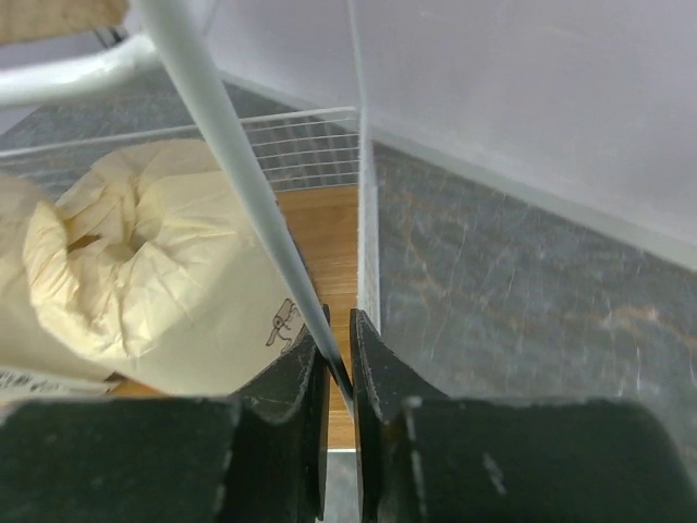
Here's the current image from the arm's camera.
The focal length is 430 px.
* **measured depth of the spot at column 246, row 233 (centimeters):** 18.2
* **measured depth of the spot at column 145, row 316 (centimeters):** 16.3
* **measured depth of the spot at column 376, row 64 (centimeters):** 34.4
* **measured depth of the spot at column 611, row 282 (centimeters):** 27.6
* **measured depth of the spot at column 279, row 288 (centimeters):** 20.4
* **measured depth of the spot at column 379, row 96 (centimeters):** 36.9
